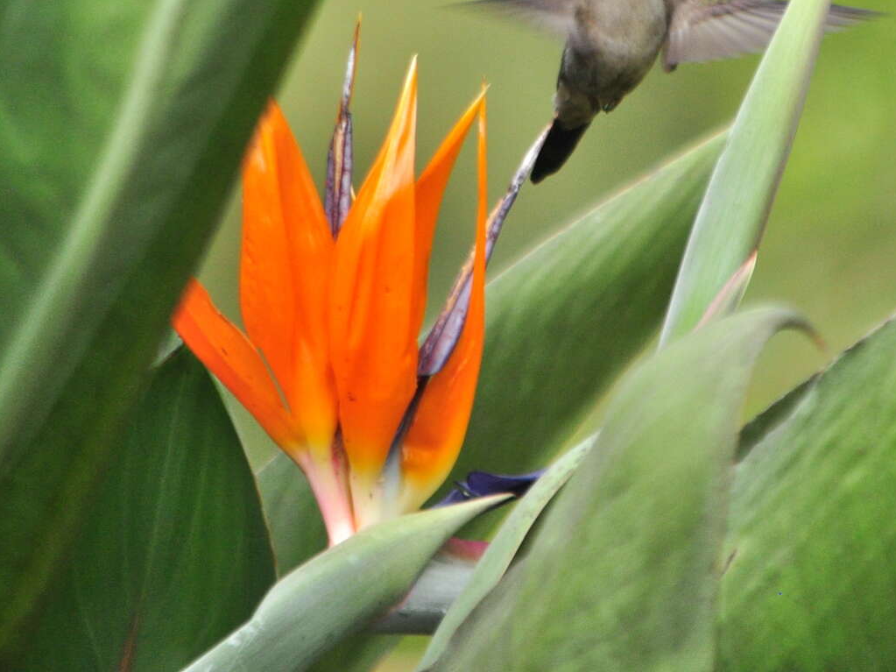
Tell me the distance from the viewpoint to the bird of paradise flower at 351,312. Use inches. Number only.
26.0
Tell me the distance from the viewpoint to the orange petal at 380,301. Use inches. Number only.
25.8
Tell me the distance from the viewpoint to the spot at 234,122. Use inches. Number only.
23.1
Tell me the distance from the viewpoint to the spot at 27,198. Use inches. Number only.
23.0
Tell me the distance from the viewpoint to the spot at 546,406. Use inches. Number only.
29.2
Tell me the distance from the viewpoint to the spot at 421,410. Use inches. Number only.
26.7
